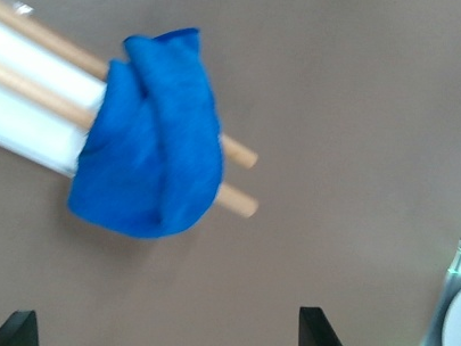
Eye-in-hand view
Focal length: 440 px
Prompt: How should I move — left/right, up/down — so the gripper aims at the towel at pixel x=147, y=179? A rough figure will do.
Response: Roughly 24 millimeters to the left and 31 millimeters up.

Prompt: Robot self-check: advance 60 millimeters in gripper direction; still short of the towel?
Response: Yes.

